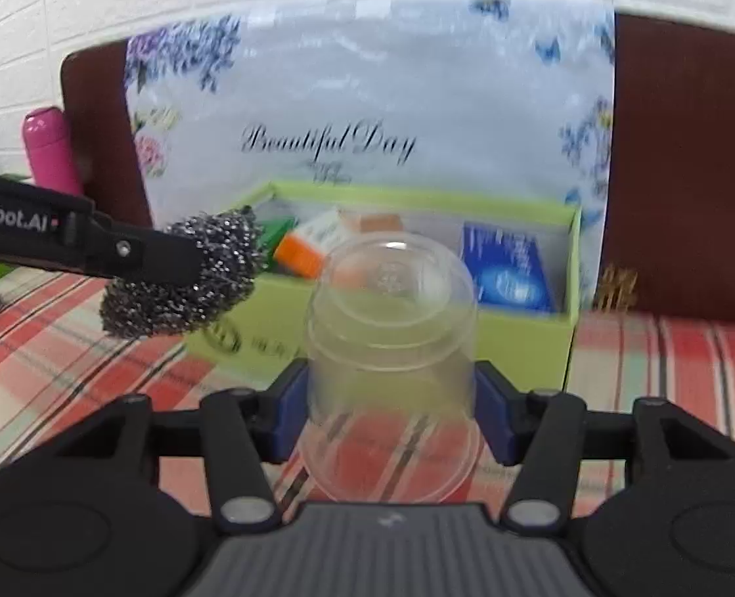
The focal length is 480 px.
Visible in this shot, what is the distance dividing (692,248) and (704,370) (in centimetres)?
10.0

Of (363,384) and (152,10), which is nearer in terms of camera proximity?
(363,384)

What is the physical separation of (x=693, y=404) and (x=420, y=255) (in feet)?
0.856

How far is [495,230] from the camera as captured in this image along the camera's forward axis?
1.229ft

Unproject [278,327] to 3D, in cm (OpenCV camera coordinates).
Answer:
(-5.6, 1.9, 30.4)

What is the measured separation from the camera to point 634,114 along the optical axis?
29.8 cm

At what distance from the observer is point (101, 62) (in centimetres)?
46.5

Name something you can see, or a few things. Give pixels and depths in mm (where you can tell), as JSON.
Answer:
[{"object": "open green box", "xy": [559, 345], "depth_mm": 232}, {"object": "clear plastic cup", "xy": [392, 352]}, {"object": "pink bottle", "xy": [50, 148], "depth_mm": 486}]

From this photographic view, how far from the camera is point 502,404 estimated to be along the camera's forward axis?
105 mm

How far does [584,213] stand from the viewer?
1.145 ft

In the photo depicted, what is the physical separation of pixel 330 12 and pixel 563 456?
380 millimetres

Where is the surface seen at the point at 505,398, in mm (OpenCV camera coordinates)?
(31, 23, 106)

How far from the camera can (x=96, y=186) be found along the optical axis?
562 millimetres

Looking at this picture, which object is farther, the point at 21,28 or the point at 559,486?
the point at 21,28

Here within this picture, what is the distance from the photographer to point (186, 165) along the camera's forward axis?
0.476m

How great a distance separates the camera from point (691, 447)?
7.2 cm

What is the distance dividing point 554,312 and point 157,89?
1.418ft

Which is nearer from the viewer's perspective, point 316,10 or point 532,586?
point 532,586
